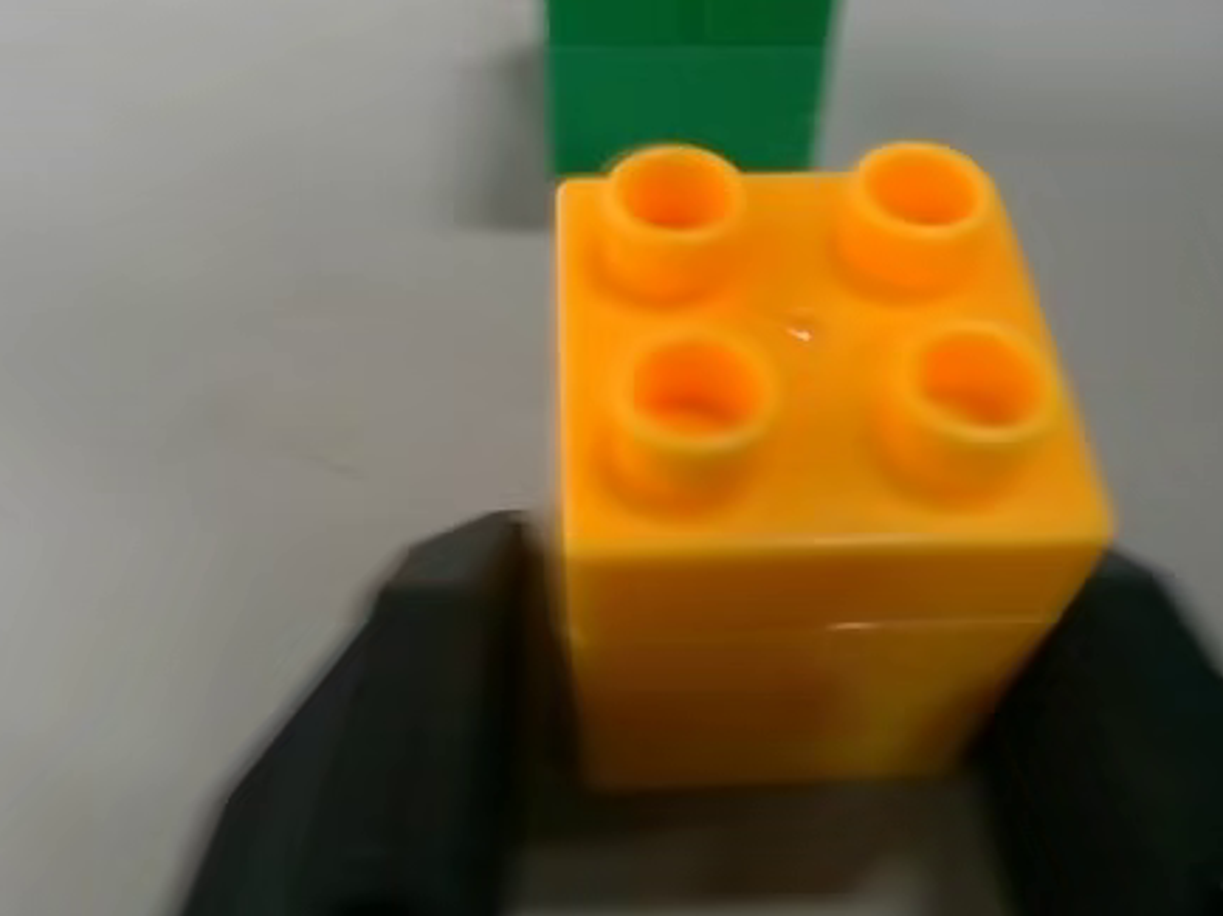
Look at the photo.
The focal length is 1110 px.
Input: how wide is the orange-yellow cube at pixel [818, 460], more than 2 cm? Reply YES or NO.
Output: YES.
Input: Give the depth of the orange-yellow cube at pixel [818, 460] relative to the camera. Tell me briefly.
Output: Estimated at 6.9 cm.
